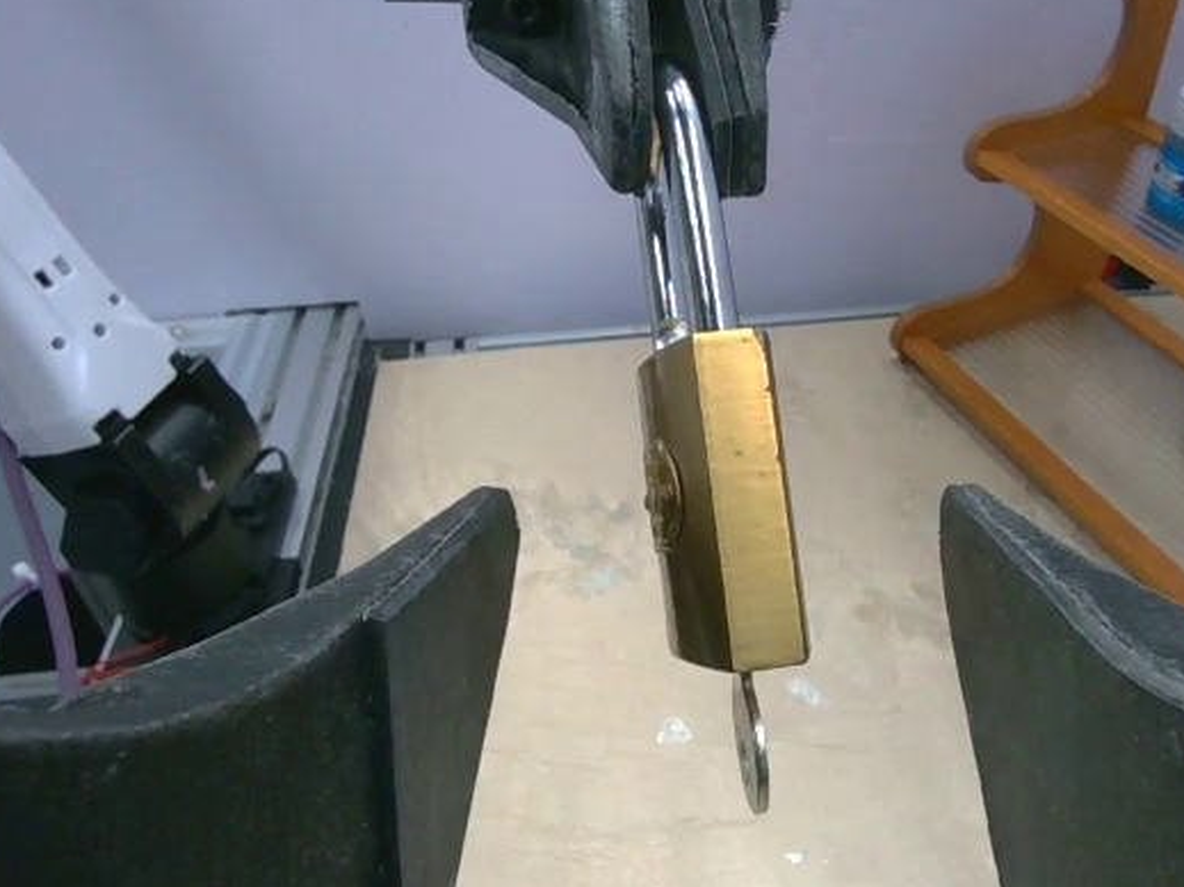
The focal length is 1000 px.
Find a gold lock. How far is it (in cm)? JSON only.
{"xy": [708, 397], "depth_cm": 11.0}
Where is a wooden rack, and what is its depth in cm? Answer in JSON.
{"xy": [1071, 151], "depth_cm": 65.2}
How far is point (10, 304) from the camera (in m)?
0.391
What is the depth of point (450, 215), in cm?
73.4
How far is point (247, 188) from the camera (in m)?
0.696
